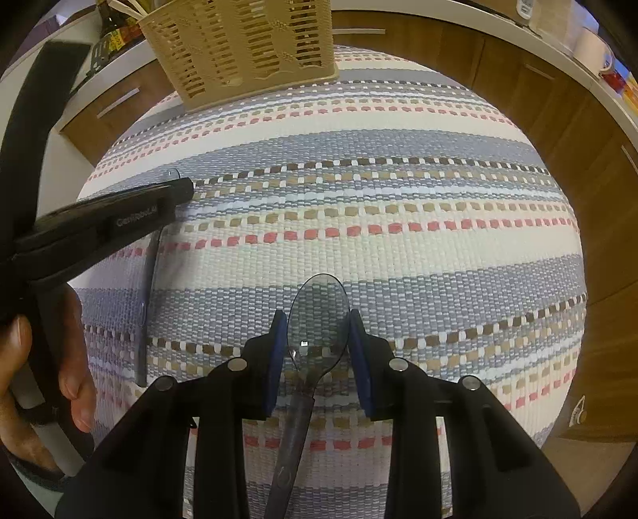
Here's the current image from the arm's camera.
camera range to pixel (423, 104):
18.8 cm
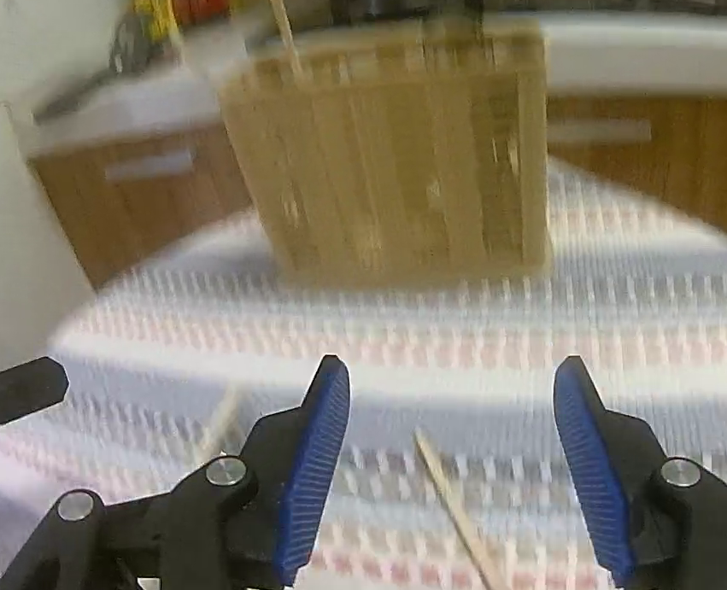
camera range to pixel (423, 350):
29.6 cm
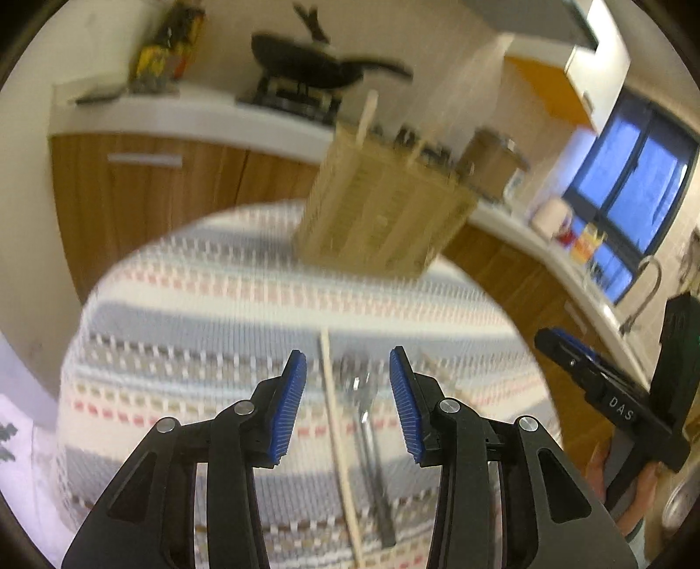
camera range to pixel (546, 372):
86.5 cm
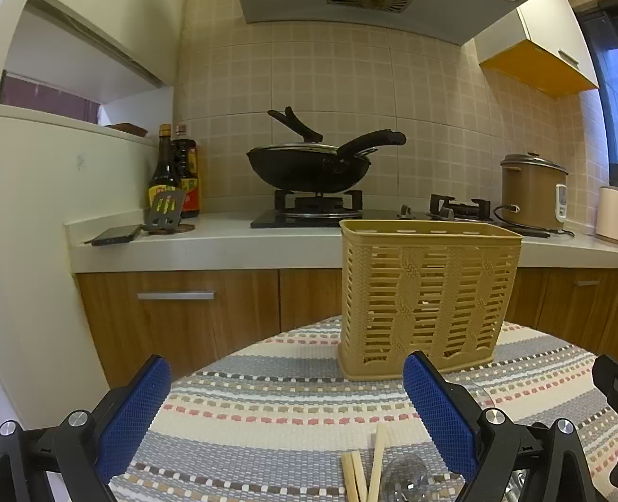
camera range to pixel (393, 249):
22.8 cm
